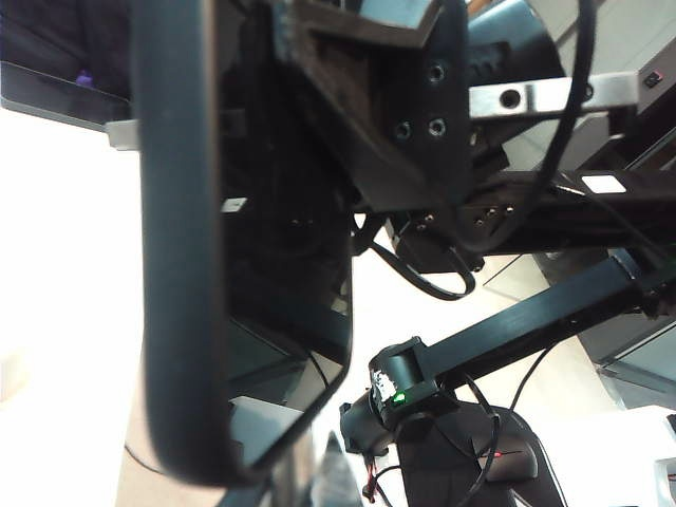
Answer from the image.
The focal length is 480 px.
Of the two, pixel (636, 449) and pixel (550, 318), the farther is pixel (636, 449).
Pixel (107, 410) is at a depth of 0.419 metres.
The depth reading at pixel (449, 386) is 0.486 metres.
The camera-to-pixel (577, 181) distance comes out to 0.332 metres.
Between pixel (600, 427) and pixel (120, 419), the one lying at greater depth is pixel (600, 427).
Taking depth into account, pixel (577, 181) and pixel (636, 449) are 0.595 metres apart.
